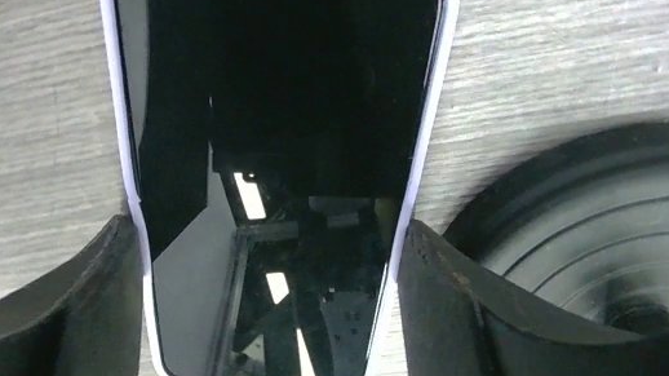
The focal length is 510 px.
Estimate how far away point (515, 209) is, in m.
0.135
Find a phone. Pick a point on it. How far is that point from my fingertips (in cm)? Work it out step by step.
Where the fingertips would meet: at (277, 224), depth ≈ 14.9 cm
Phone: at (278, 48), depth ≈ 11.5 cm
Forward = object depth − fingertip depth = 11.5 − 14.9 = -3.4 cm
Right of the fingertips ≈ 0.1 cm
Down from the fingertips ≈ -4.4 cm
Distance = √(forward² + right² + down²) = √((-3.4)² + 0.1² + (-4.4)²) = 5.6 cm
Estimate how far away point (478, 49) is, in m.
0.121
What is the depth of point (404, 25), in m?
0.112
